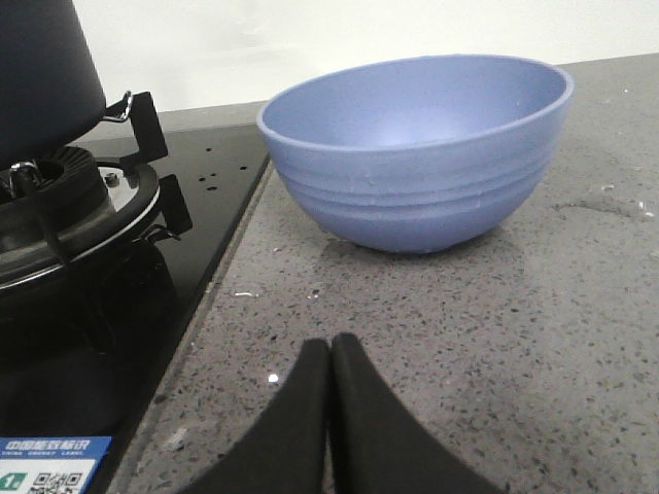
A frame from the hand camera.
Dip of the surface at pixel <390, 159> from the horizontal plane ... 84°
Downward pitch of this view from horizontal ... 31°
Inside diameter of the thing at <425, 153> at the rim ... 0.143 m
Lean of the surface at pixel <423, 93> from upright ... 16°
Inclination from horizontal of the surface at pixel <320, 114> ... 71°
